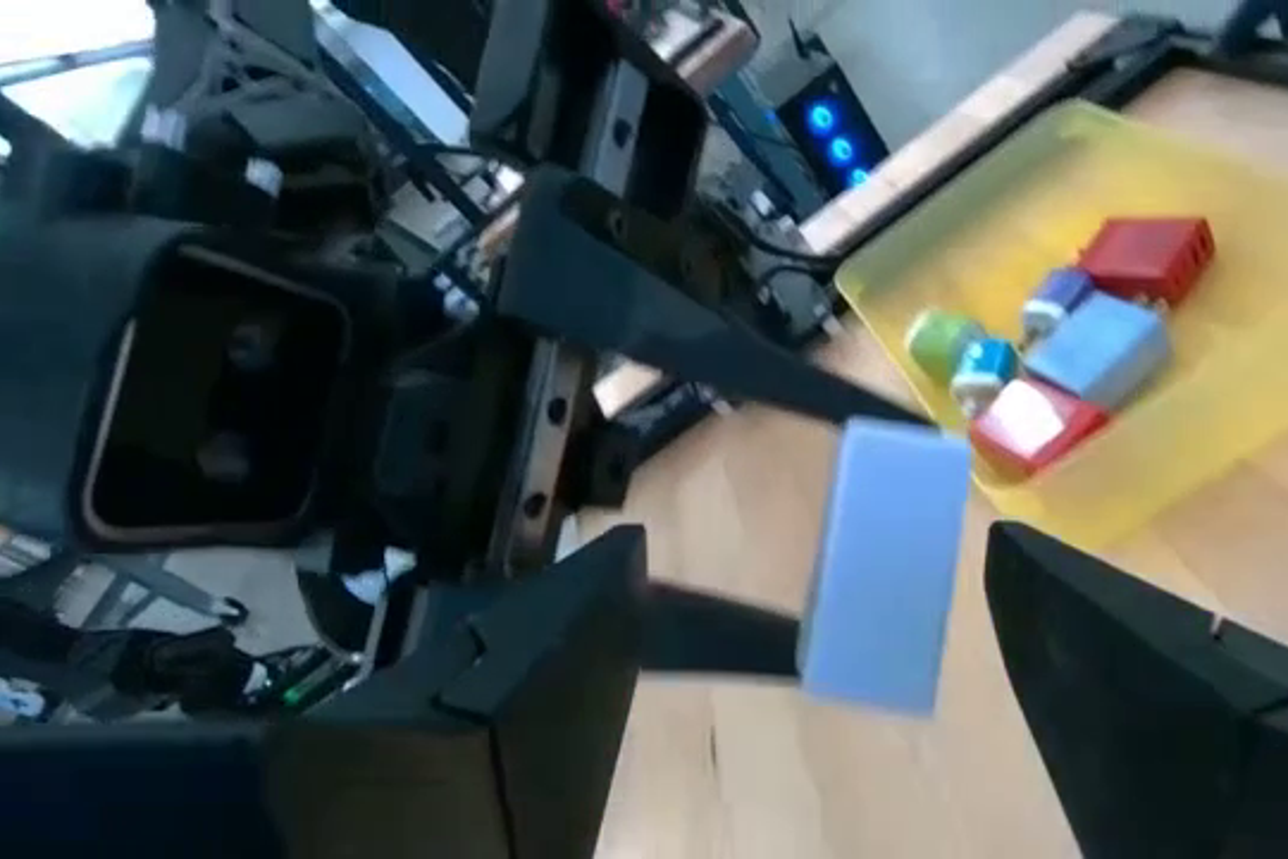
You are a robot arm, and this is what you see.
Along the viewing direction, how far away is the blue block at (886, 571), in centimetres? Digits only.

9.4

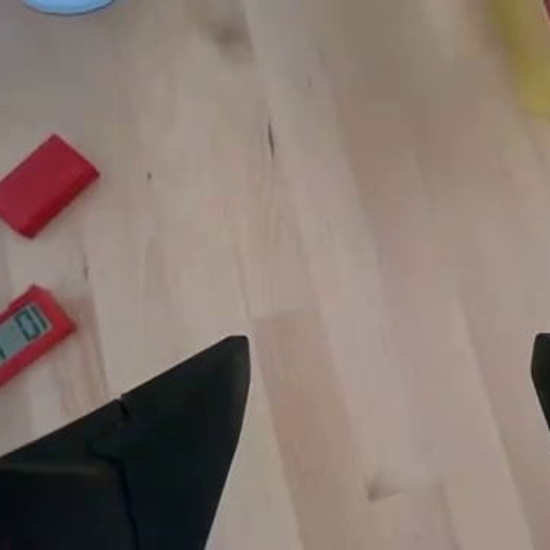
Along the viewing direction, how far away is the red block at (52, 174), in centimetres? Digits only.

31.9

